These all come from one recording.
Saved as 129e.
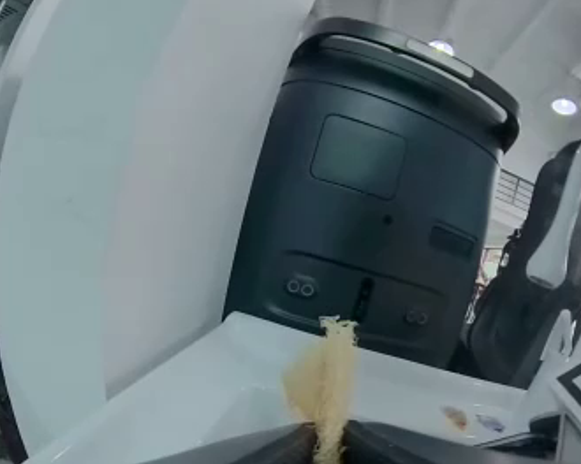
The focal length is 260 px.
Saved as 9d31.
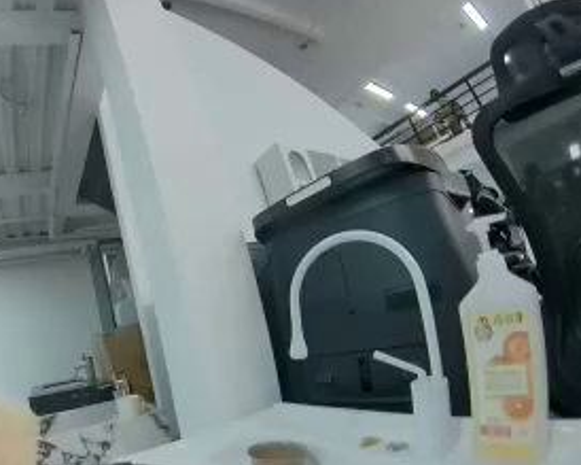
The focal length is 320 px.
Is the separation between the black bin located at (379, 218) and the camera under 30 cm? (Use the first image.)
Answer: no
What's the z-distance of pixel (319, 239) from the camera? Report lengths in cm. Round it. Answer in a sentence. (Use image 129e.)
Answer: The z-distance from the camera to pixel (319, 239) is 46 cm.
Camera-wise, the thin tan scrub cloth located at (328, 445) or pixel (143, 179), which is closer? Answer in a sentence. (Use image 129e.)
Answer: Weighing the thin tan scrub cloth located at (328, 445) against pixel (143, 179) for camera distance, the nearer is the thin tan scrub cloth located at (328, 445).
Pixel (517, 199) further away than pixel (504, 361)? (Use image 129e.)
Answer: yes
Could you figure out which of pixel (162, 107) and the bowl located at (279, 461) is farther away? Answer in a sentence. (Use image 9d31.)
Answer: Of pixel (162, 107) and the bowl located at (279, 461), the more distant from the viewpoint is pixel (162, 107).
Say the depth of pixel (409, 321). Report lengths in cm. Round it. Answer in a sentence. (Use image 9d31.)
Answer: The distance from the camera to pixel (409, 321) is 75 cm.
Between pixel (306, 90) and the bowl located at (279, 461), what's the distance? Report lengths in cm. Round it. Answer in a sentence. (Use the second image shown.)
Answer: The distance of pixel (306, 90) from the bowl located at (279, 461) is about 362 cm.
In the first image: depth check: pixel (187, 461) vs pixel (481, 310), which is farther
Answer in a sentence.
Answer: Of pixel (187, 461) and pixel (481, 310), the one sitting further away is pixel (481, 310).
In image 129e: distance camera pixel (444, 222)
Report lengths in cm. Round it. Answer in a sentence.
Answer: Pixel (444, 222) appears at a camera distance of 46 cm.
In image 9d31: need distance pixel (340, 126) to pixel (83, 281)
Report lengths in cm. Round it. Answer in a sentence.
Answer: From pixel (340, 126) to pixel (83, 281) it is 339 cm.
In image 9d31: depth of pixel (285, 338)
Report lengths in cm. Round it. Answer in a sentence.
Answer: The camera sees pixel (285, 338) at a depth of 97 cm.
